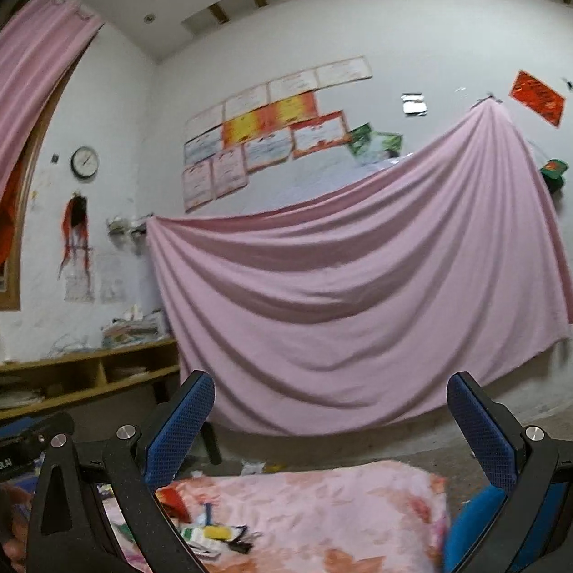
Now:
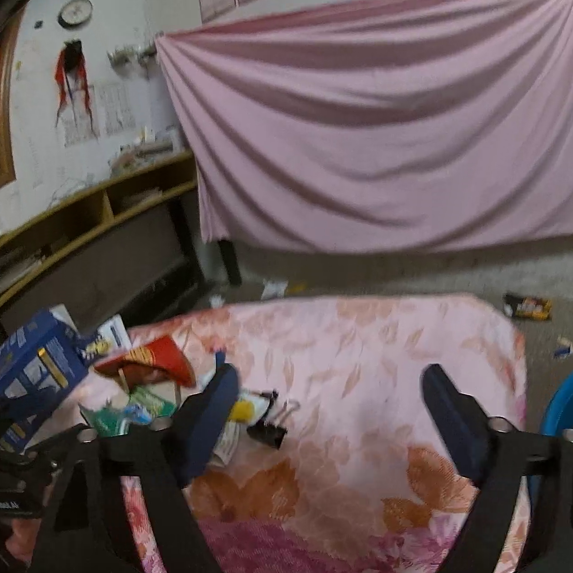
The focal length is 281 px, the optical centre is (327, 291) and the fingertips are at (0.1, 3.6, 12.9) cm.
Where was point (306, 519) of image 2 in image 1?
out of view
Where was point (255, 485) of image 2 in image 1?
[231, 569]
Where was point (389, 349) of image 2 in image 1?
[320, 501]
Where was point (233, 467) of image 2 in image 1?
[217, 561]
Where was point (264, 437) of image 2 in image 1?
[237, 548]
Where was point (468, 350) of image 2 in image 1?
[376, 497]
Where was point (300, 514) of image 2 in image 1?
out of view
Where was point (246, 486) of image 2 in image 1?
[226, 569]
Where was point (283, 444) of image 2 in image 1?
[250, 552]
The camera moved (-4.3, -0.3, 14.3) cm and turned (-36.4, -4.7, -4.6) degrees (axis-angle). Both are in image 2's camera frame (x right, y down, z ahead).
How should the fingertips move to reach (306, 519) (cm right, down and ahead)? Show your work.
Match in image 1: out of view, so can't triangulate
Estimated depth ≈ 11.2 cm
Right of the camera ≈ -1.1 cm
Down from the camera ≈ 12.1 cm
Offset = (right, down, depth) − fingertips = (-1.1, 12.1, 11.2) − (0.1, 3.6, 12.9) = (-1.2, 8.5, -1.7) cm
Between the fingers? no
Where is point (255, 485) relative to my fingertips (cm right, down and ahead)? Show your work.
Match in image 1: (231, 569)
Lens distortion: too large to triangulate
Estimated depth ≈ 13.4 cm
Right of the camera ≈ -4.3 cm
Down from the camera ≈ 11.6 cm
Offset = (right, down, depth) − fingertips = (-4.3, 11.6, 13.4) − (0.1, 3.6, 12.9) = (-4.4, 8.0, 0.5) cm
Between the fingers? no
